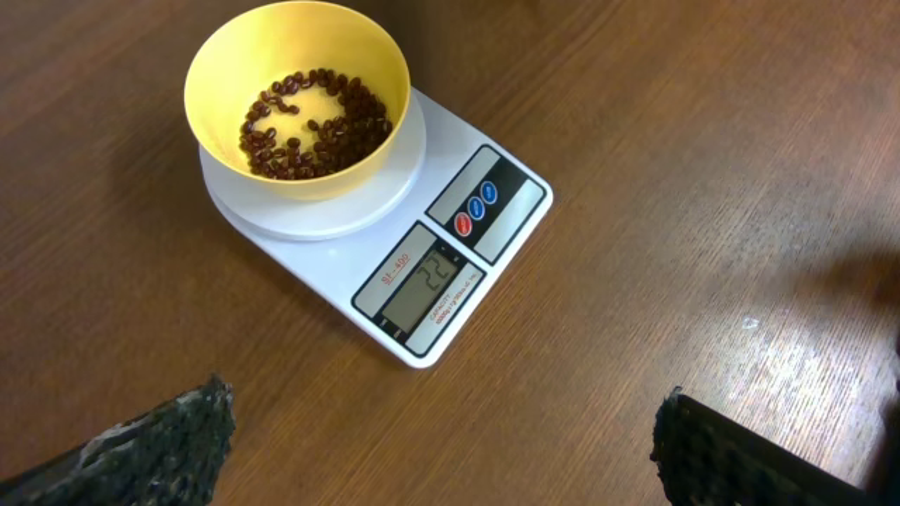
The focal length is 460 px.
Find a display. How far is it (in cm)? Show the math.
Location: (411, 302)
Opposite edges: (395, 323), (445, 259)
Size in the image = sqrt((445 - 395)^2 + (323 - 259)^2) = 81 px
Actual size ≈ 5.1 cm
Distance = focal length * actual size / size in the image = 460 * 5.1 / 81 = 29.0 cm
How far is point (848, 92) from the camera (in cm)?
37.9
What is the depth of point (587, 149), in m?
0.34
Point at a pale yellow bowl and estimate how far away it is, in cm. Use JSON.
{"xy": [288, 37], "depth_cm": 27.8}
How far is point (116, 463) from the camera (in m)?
0.06
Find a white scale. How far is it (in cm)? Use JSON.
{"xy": [401, 248], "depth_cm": 28.6}
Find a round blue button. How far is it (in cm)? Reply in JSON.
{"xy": [488, 190], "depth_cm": 30.6}
